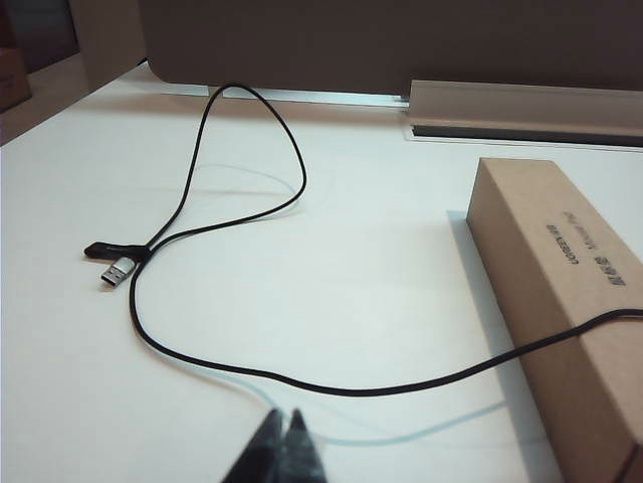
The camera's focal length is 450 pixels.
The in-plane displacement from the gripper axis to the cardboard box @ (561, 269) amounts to 14.7 centimeters to the right and 6.8 centimeters down.
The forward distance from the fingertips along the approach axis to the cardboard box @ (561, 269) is 17.0 centimeters.
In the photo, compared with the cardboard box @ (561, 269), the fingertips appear lower.
